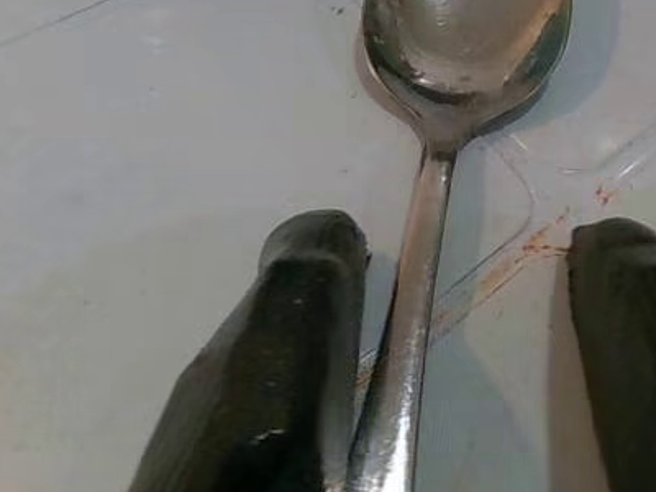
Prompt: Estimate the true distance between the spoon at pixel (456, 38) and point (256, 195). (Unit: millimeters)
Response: I'd say 47 millimeters.

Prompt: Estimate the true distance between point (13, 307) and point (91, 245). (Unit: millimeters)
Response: I'd say 15 millimeters.

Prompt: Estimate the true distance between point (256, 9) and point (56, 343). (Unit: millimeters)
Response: I'd say 80 millimeters.

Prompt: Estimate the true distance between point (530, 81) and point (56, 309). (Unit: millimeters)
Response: I'd say 91 millimeters.

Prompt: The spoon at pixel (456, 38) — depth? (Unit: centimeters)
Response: I'd estimate 12.1 centimeters.

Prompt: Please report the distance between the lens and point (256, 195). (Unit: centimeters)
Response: Roughly 11.8 centimeters.

